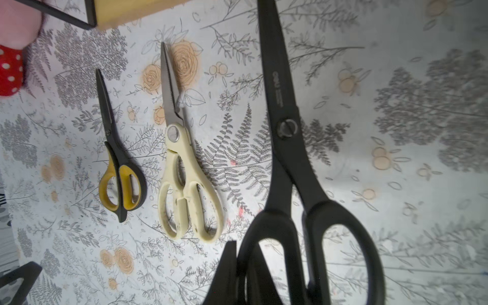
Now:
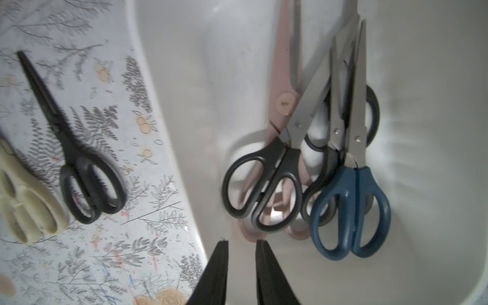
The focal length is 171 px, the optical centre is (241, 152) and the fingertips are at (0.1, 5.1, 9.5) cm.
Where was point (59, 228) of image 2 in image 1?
[215, 238]
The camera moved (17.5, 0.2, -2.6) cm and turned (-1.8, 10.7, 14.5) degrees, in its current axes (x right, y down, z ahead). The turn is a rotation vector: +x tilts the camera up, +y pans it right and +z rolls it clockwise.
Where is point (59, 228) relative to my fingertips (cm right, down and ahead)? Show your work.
In image 1: (215, 238)
Lens distortion: small
Without the rotation = (215, 238) rotated by (1.8, -10.7, -14.5) degrees = (205, 242)
Shift in x = 205 - 59 = 146 px
Pixels from centre = 205 - 241 = -36 px
Depth = (focal length · move right - pixels from centre · move ahead) / shift = (171 · 17.5 - (-36) · (-2.6)) / 146 = (2992.5 - 93.6) / 146 = 2898.9 / 146 = 19.9 cm
Right of the camera ≈ -21.2 cm
Down from the camera ≈ 8.3 cm
Offset = (right, down, depth) - fingertips = (-21.2, 8.3, 19.9) - (0.1, 5.1, 9.5) = (-21.3, 3.2, 10.4) cm
Between the fingers? no
